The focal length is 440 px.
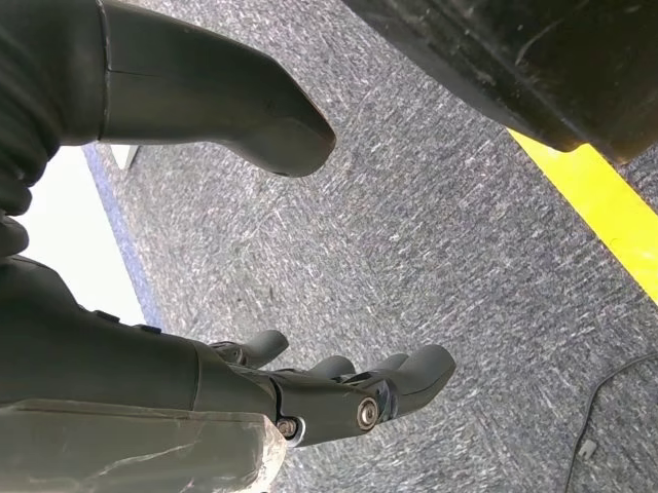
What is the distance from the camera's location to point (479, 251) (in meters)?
0.637

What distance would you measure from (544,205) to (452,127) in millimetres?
176

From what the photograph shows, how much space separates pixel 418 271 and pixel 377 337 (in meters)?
0.149

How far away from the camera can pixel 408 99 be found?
700 mm

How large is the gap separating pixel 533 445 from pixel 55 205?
1661 mm

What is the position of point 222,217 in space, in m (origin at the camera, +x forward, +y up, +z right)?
(1.073, 0.070, -0.256)

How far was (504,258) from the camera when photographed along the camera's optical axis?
0.613 metres

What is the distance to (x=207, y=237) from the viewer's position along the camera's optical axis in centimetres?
112.6

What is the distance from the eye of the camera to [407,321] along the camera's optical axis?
731 millimetres

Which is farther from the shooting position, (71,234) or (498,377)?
(71,234)

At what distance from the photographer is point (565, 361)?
567 millimetres

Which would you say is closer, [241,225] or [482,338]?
[482,338]

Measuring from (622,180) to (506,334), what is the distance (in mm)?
247

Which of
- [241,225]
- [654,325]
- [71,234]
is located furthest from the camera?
[71,234]

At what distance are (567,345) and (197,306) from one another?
90.2 cm

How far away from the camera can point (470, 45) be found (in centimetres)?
5.4

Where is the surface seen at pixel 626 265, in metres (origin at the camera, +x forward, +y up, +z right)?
(0.513, -0.022, 0.350)

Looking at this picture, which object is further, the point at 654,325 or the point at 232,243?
the point at 232,243

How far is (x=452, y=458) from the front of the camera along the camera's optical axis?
2.269 ft

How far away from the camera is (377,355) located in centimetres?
77.9

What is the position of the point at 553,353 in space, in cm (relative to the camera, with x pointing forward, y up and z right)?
(57.6, -14.2, 29.7)

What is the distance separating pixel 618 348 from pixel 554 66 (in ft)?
1.943

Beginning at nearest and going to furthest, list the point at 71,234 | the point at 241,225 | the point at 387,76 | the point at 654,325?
the point at 654,325 → the point at 387,76 → the point at 241,225 → the point at 71,234
